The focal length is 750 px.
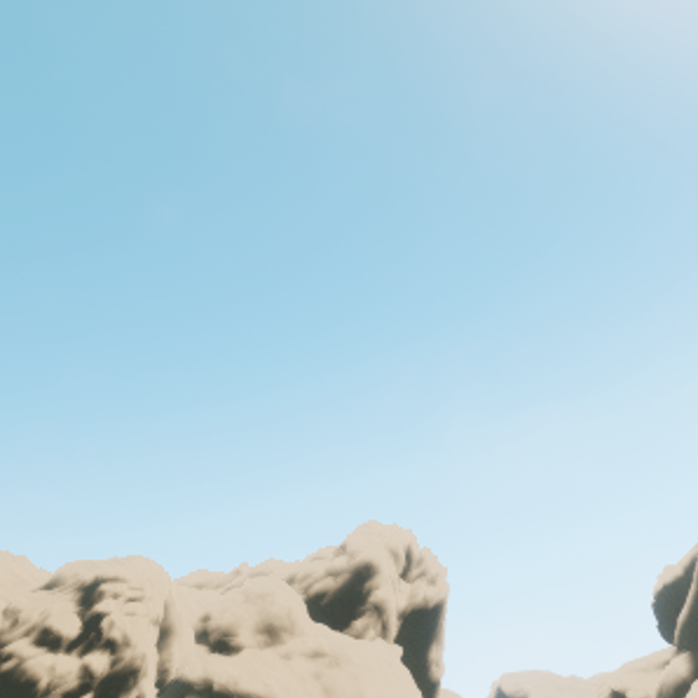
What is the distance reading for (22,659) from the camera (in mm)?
62177

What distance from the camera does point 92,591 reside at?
6847 centimetres

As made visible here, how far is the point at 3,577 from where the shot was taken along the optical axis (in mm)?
81877

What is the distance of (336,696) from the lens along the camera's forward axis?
82.5 m

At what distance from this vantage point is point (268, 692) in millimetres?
82146

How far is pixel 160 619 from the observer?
69606 millimetres

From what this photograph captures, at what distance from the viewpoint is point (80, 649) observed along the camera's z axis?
6342 centimetres
